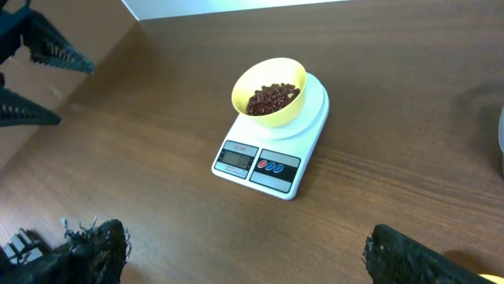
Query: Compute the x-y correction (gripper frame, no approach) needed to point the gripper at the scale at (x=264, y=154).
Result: 22 mm to the right, then 114 mm down
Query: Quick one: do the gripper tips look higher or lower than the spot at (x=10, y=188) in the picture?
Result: lower
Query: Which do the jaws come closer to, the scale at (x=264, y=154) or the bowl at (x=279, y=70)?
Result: the scale
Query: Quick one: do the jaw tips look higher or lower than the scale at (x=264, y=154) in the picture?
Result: lower
